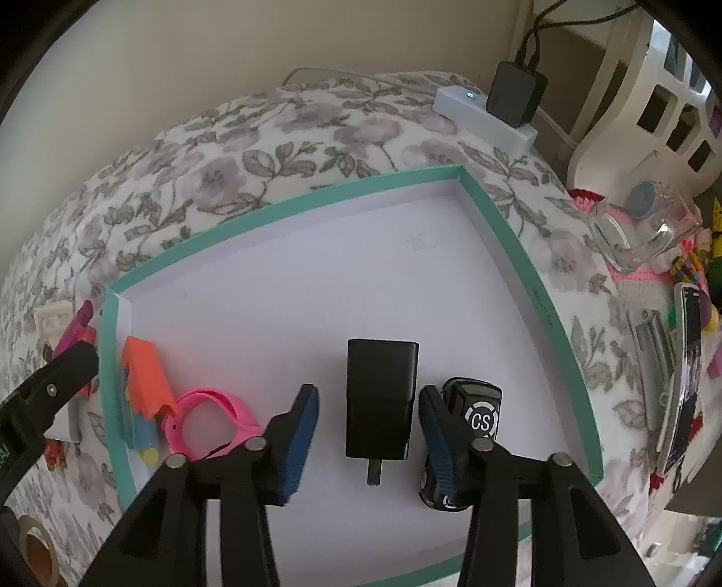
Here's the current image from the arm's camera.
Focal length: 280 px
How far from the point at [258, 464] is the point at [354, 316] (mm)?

108

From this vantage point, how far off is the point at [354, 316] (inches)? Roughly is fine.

6

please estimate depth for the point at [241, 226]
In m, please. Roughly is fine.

0.16

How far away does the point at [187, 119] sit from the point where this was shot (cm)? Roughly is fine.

28

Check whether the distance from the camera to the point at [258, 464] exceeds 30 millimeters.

yes

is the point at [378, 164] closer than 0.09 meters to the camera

no

